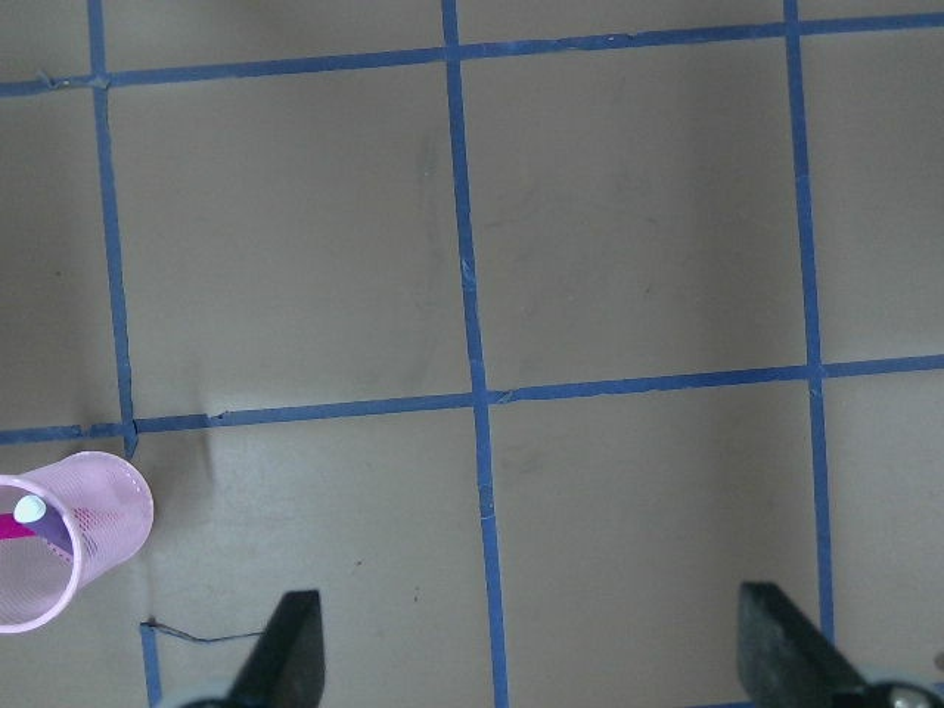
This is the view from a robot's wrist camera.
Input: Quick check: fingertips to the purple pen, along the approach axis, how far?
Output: approximately 199 mm
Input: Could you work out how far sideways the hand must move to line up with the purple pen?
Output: left: 249 mm
